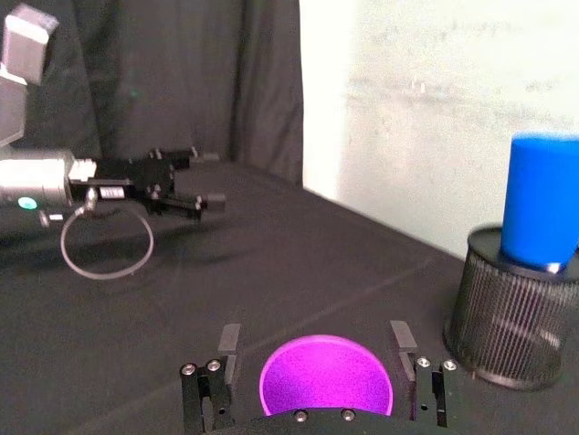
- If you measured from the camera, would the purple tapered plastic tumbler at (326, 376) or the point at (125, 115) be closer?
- Should be the purple tapered plastic tumbler at (326, 376).
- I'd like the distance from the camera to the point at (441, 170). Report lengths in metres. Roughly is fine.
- 0.76 m, roughly.
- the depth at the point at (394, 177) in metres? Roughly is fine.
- The point at (394, 177) sits about 0.88 m away.
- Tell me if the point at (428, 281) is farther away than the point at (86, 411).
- yes
